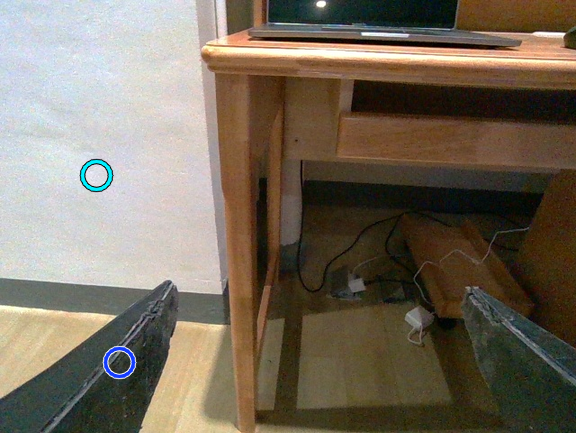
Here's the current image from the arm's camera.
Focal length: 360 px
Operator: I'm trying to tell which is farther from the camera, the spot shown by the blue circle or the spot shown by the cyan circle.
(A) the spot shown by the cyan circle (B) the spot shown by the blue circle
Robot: A
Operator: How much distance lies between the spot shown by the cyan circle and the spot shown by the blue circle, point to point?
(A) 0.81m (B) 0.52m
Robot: A
